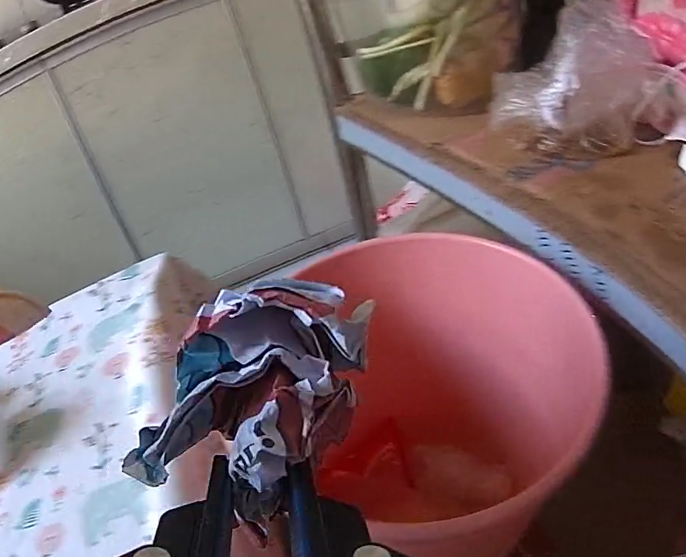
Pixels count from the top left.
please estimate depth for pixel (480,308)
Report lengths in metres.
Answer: 0.347m
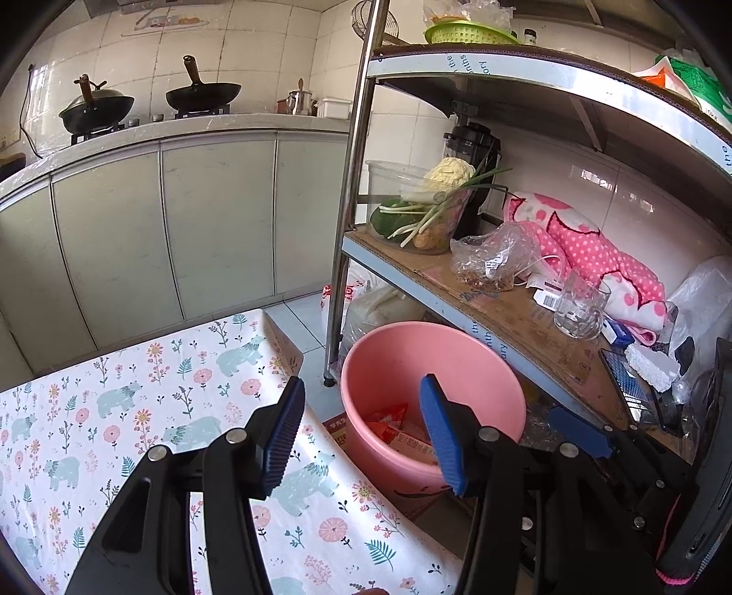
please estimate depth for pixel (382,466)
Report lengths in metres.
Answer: 0.257m
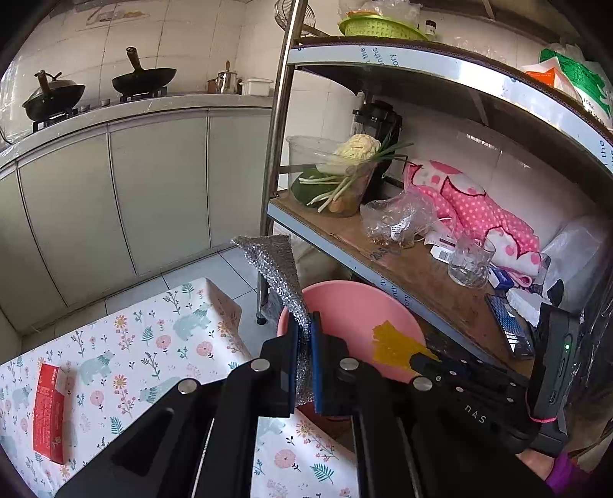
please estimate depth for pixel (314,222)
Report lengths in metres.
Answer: 0.510m
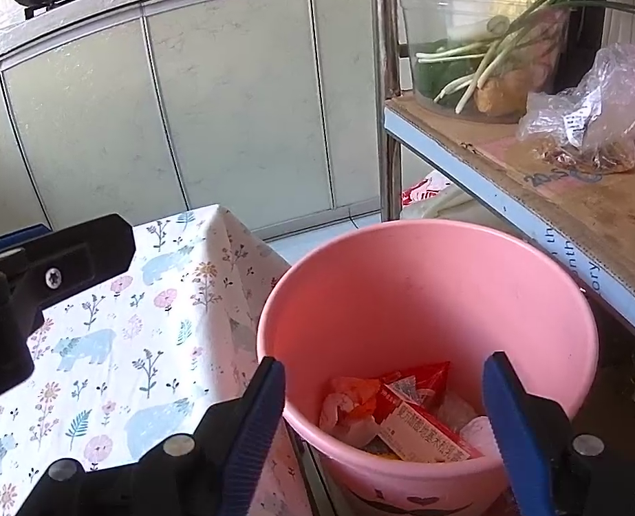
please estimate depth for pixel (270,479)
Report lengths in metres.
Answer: 0.219m
